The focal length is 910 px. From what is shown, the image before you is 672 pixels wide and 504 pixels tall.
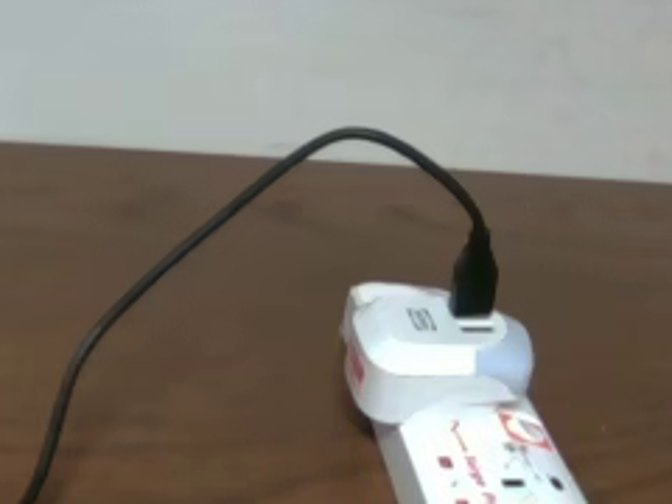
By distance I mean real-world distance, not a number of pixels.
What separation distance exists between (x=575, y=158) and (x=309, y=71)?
0.206 m

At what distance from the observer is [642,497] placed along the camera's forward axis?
14.71 inches

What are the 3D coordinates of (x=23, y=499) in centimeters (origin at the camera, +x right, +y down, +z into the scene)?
(-11.2, 8.8, 31.1)

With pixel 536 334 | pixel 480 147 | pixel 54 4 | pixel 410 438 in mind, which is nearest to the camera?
pixel 410 438

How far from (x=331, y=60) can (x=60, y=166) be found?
19.0cm

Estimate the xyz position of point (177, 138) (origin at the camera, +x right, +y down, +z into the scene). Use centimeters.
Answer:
(-10.8, -7.6, 61.1)

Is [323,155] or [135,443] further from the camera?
[323,155]

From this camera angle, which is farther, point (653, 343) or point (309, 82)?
point (309, 82)

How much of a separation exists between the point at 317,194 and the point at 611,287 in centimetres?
18.4

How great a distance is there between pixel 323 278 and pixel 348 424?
4.71 inches

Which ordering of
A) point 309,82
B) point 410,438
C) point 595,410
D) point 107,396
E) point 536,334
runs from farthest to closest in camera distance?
point 309,82, point 536,334, point 595,410, point 107,396, point 410,438

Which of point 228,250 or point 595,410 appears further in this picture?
point 228,250

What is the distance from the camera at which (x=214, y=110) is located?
1.990 feet

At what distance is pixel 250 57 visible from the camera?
0.595m

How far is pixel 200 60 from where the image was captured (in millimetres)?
590

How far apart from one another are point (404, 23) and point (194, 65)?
13.8 cm

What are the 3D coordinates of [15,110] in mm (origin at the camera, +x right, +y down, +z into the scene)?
(-209, -92, 581)

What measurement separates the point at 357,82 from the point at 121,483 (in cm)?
35.9

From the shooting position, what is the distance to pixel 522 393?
1.175 ft

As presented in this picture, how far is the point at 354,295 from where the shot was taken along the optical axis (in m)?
0.386

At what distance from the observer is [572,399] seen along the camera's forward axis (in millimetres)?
426

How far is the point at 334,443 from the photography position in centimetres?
37.2

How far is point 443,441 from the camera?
33.8 centimetres
